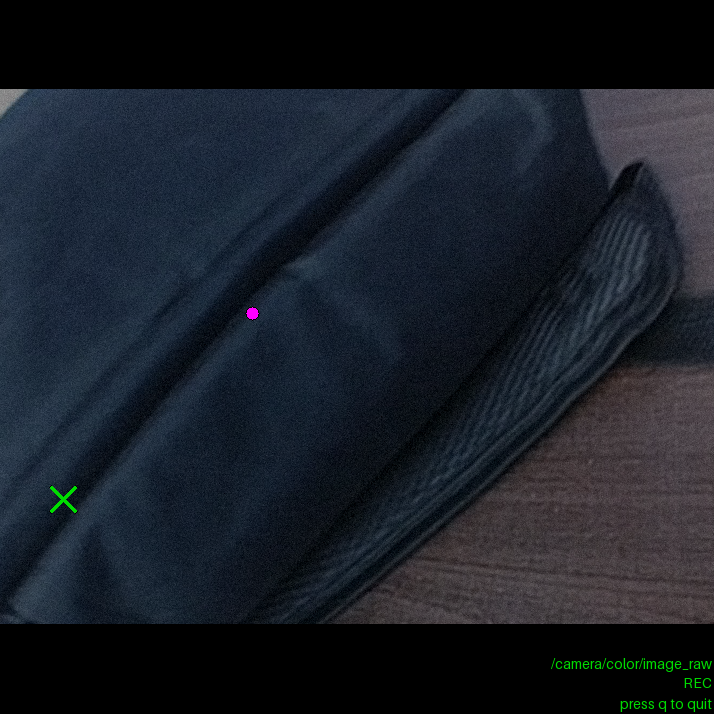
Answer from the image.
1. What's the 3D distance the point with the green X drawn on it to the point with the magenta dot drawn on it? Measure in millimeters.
77 mm
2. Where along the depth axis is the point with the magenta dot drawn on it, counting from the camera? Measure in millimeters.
205 mm
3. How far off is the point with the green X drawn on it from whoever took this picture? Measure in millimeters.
197 mm
